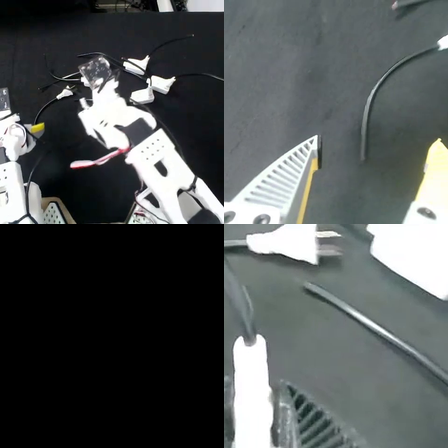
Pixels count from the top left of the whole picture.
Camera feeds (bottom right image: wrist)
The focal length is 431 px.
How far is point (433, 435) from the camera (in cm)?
23.2
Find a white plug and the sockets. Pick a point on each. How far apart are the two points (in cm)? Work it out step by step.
White plug: pixel (253, 419), depth ≈ 12.4 cm
Sockets: pixel (422, 256), depth ≈ 24.1 cm
Gap across the image ≈ 11.1 cm
Depth gap = 24.1 - 12.4 = 11.7 cm
Distance = √(gap across the image² + depth gap²) = √(11.1² + 11.7²) = 16.1 cm
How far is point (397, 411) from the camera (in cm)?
23.7
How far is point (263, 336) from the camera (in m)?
0.256
